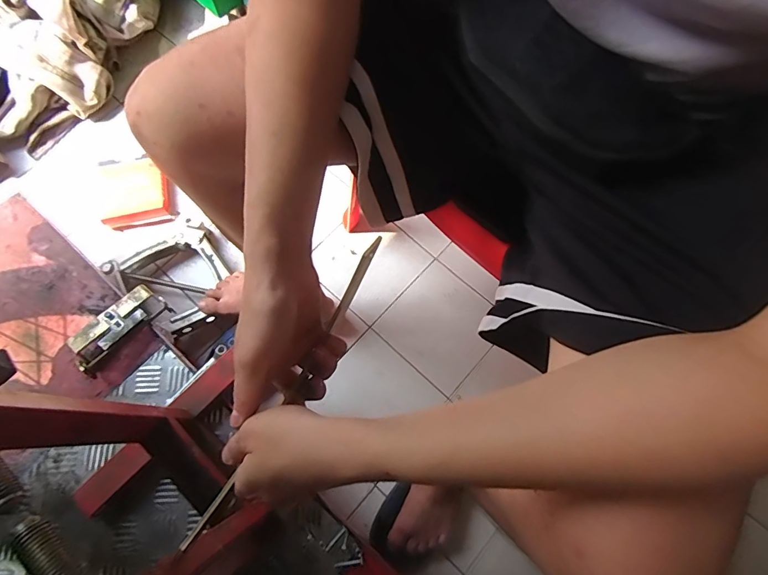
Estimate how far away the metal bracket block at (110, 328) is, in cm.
62.0
